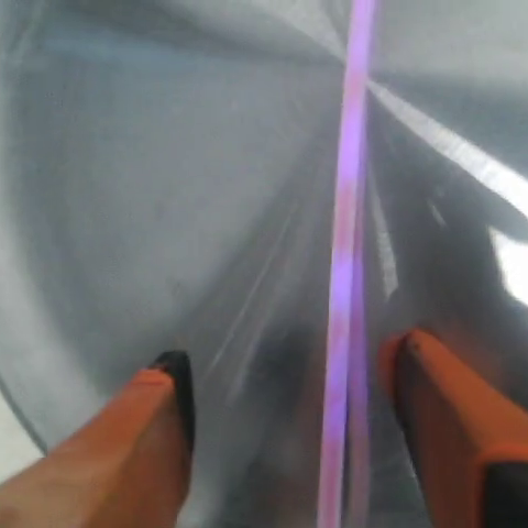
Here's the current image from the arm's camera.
lateral move to align with the plate at column 107, row 166:
5.5 cm left
fingertip-to-stick at column 342, row 241 distance:
4.0 cm
camera depth of the plate at column 107, row 166:
16.6 cm
the plate at column 107, row 166 above/below tool axis (wrist cam):
3.5 cm up
